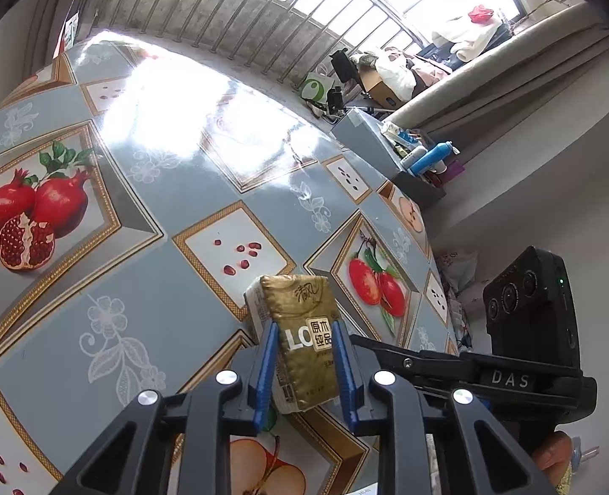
extra depth of the point at <309, 196> over the gold tissue pack near <301, 304> (cm) = 12
closer: the point at <226, 107> or the fruit-print table near <132, 279> = fruit-print table near <132, 279>
the grey cabinet near <385, 151> distance from viewpoint (cm) = 82
straight-line distance the grey cabinet near <385, 151> to the fruit-print table near <132, 279> (cm) = 87
larger camera distance the point at <407, 202> or the point at <390, 239> = point at <407, 202>
the point at <453, 229> observed depth (cm) = 120
